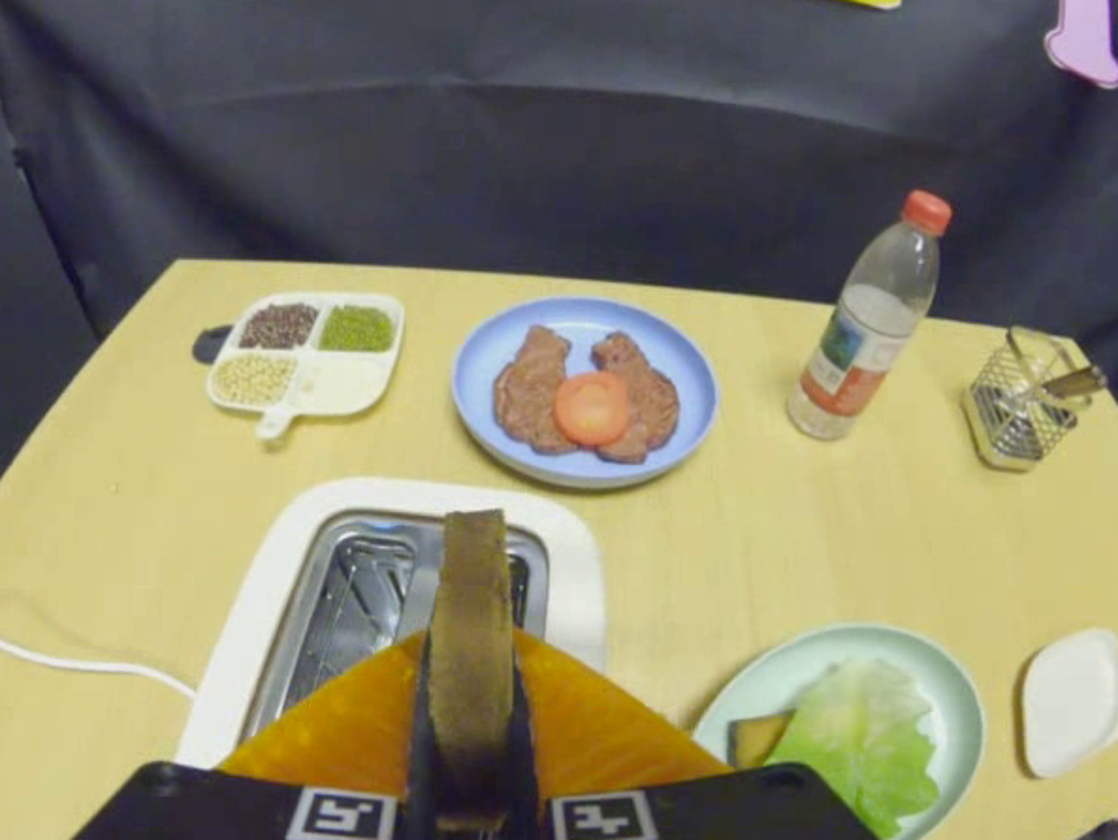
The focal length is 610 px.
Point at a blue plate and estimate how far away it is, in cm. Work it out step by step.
Location: (578, 319)
Endpoints: (452, 393), (718, 393)
Apparent size = 718 - 452 = 266 px
True size ≈ 21.3 cm
Depth = focal length * true size / apparent size = 610 * 21.3 / 266 = 48.8 cm
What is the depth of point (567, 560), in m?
0.191
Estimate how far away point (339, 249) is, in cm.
72.0
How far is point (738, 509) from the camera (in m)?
0.397
